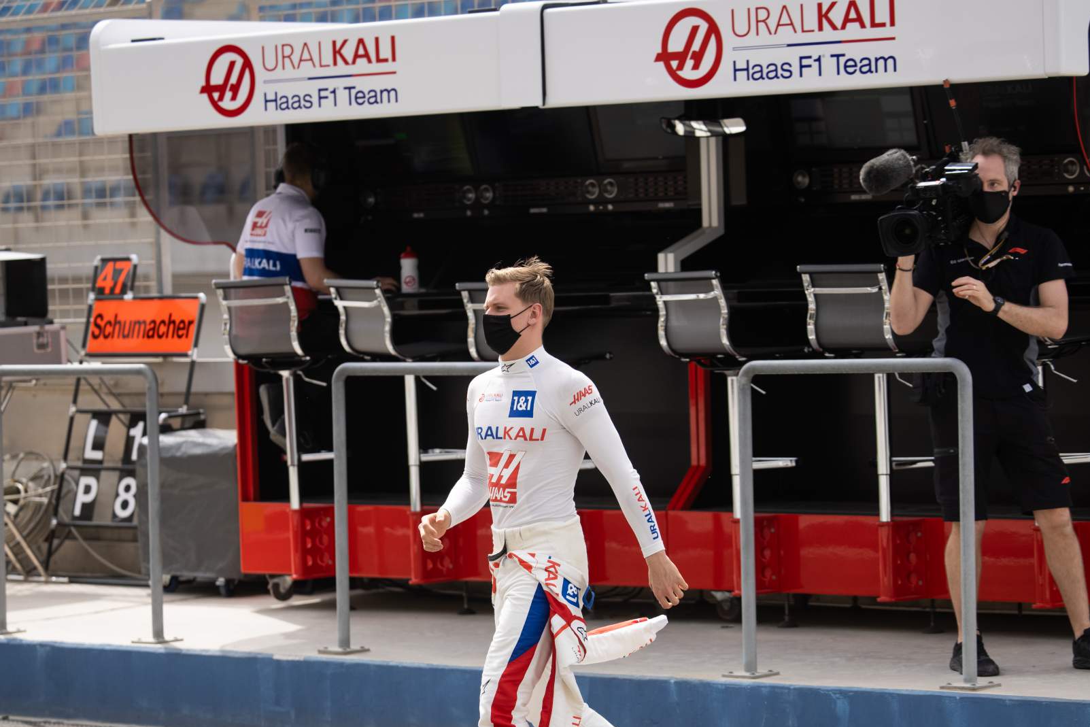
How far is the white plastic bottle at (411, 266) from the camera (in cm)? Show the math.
Edge pixels: (408, 246), (410, 293)
Actual size ≈ 23.6 cm
Size in pixels = √((410 − 408)² + (293 − 246)²) = 47 px
Focal length ≈ 3880 px
Distance from the camera = focal length × actual size / size in pixels = 3880 × 23.6 / 47 = 1948.3 cm
